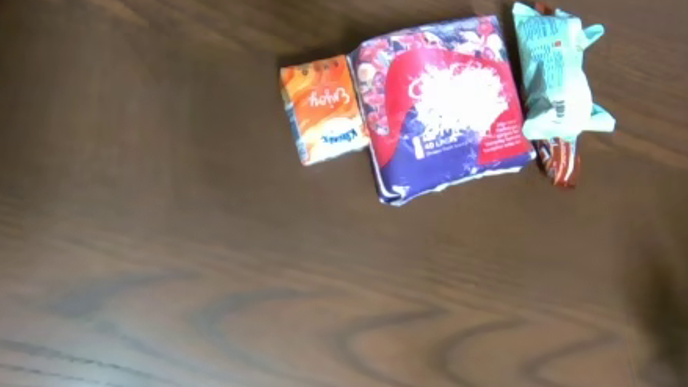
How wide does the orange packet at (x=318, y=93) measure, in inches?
2.1
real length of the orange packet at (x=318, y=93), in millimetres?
74
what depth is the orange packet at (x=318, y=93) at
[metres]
0.387
